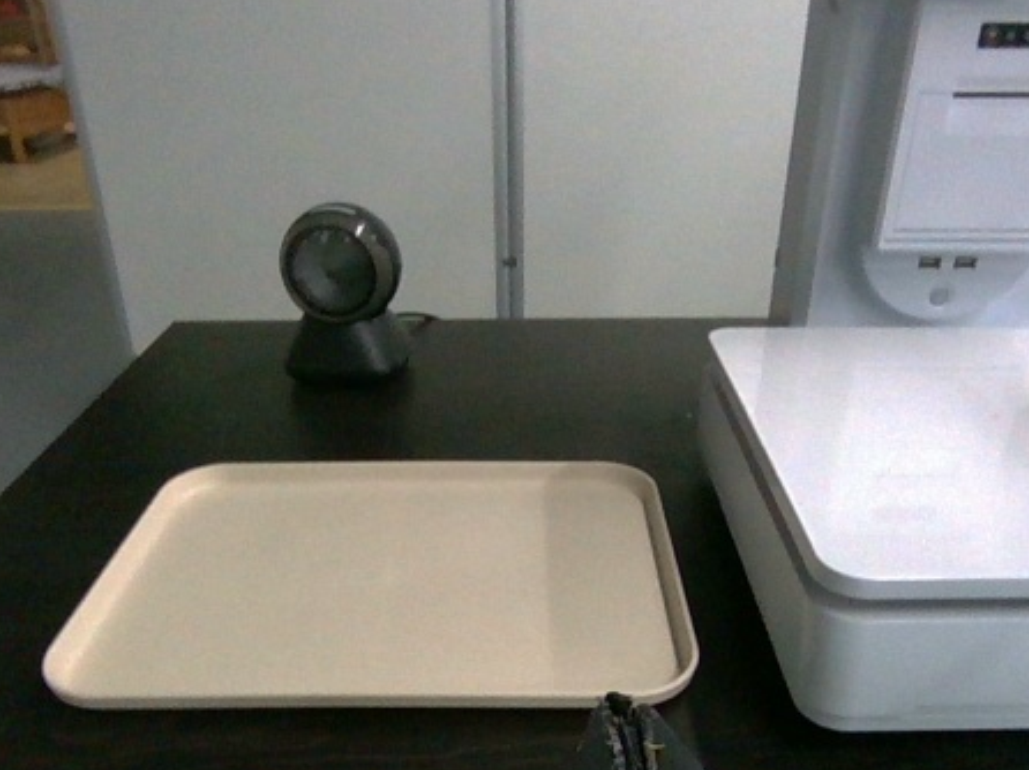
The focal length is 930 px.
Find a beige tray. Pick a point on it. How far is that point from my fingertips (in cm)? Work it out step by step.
Where the fingertips would meet: at (623, 733), depth ≈ 10.0 cm
Beige tray: at (268, 584), depth ≈ 49.7 cm
Forward = object depth - fingertip depth = 49.7 - 10.0 = 39.7 cm
Right of the fingertips ≈ -15.6 cm
Down from the fingertips ≈ 1.0 cm
Distance = √(forward² + right² + down²) = √(39.7² + (-15.6)² + 1.0²) = 42.7 cm
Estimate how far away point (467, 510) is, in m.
0.562
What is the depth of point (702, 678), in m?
0.429
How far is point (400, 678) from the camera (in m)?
0.431
